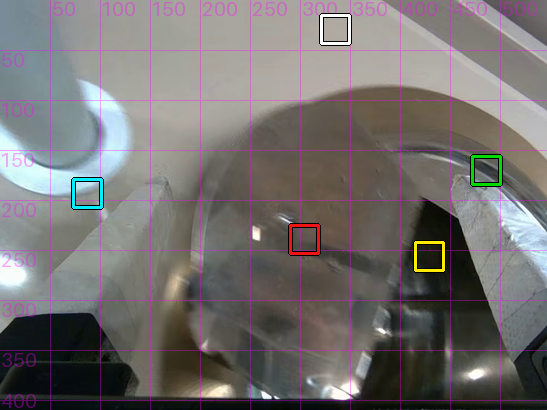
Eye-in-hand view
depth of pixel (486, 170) 24.5 centimetres
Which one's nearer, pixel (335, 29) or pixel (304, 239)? pixel (304, 239)
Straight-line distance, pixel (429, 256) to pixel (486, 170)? 8.0 centimetres
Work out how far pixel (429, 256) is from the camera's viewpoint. 21.4 centimetres
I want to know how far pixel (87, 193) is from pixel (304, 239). 10.4 centimetres
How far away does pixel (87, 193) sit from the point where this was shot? 17.7 centimetres
